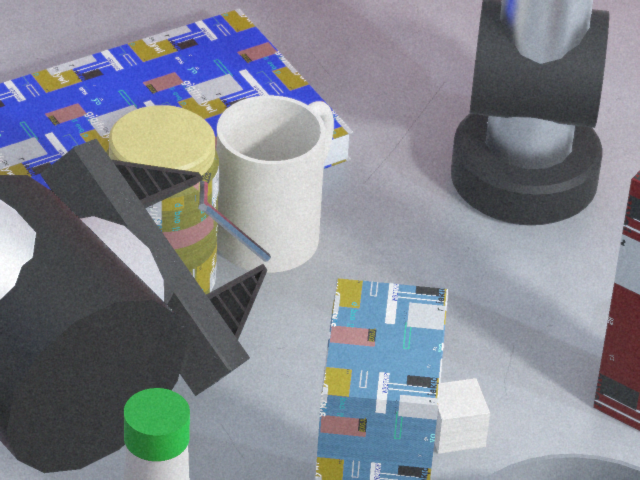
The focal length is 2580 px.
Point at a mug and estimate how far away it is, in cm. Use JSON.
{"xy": [272, 187], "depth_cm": 163.9}
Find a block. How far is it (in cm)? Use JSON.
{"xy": [461, 417], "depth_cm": 155.5}
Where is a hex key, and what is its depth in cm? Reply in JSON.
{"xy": [227, 224], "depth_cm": 152.8}
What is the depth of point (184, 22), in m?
1.886
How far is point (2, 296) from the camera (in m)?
1.248
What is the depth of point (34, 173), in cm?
171.3
